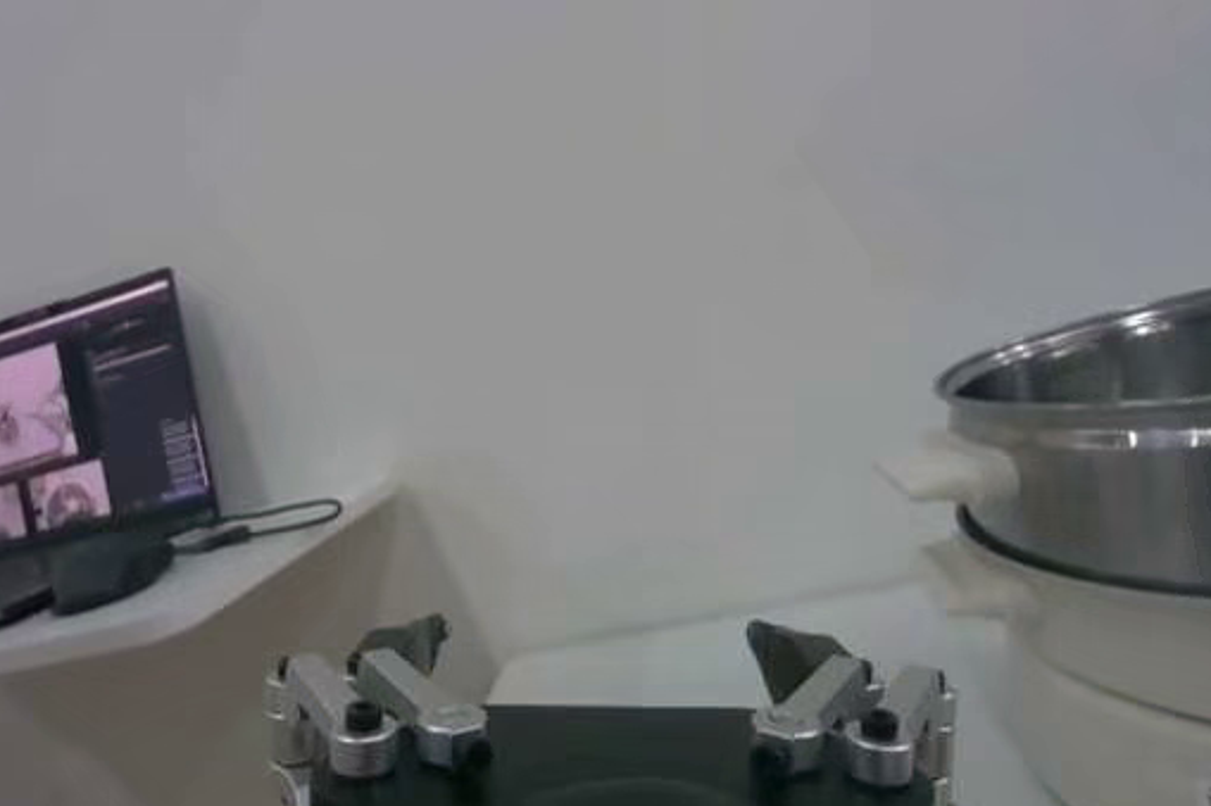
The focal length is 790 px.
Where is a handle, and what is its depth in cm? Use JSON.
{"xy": [959, 471], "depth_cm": 35.4}
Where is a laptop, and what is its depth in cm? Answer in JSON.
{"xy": [55, 417], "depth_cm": 79.9}
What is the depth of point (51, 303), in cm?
83.5
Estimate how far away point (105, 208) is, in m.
0.806
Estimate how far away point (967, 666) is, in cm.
53.9
